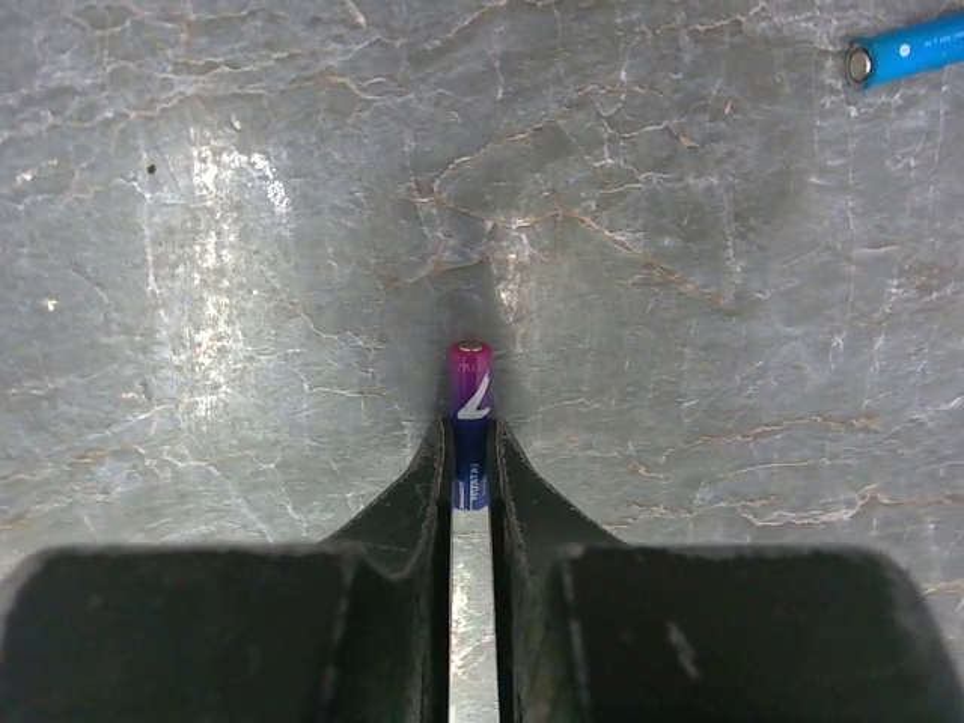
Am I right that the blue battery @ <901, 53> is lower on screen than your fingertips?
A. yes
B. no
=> B.
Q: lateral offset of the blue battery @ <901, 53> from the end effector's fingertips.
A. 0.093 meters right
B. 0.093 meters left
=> A.
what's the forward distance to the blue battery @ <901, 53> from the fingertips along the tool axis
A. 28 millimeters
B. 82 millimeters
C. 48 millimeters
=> C.
